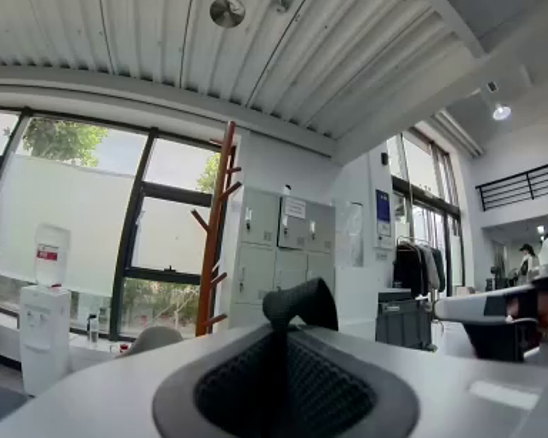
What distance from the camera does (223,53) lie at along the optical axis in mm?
1615

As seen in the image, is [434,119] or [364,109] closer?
[364,109]

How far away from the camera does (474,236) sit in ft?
15.988

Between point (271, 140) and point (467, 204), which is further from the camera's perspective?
point (467, 204)

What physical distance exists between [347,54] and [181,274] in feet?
8.472

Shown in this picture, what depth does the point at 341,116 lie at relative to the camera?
233.8cm

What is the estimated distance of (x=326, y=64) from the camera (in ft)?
5.501

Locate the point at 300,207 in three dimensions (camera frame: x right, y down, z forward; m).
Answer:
(0.230, -0.101, 1.867)

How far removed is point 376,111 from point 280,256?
1915mm

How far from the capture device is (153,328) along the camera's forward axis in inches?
49.76

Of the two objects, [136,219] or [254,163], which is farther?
[254,163]

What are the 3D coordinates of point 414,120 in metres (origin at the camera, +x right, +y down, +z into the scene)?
(1.419, -1.010, 1.838)

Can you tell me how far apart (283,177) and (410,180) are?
135.96 inches

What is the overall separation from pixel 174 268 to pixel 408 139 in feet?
18.792

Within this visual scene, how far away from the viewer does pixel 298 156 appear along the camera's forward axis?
2631mm

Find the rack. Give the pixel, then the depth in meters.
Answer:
(216, 231), 0.672 meters

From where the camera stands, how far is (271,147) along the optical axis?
2.493 m

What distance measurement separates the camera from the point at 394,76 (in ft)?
5.497
